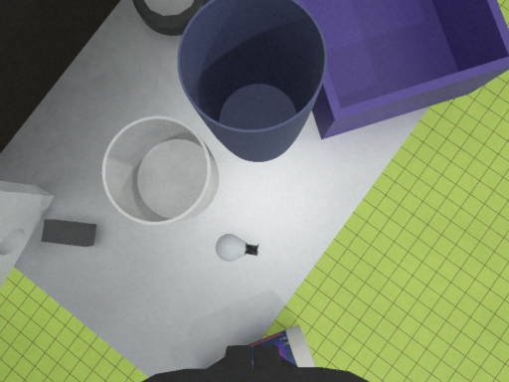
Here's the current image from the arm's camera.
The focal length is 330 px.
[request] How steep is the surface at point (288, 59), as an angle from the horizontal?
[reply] ~88 degrees.
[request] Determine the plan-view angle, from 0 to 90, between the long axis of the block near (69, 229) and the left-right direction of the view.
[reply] ~6 degrees.
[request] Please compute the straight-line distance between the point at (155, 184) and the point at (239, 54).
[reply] ~165 mm.
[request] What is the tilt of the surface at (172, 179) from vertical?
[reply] ~90 degrees.
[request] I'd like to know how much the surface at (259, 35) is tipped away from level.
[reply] ~89 degrees.
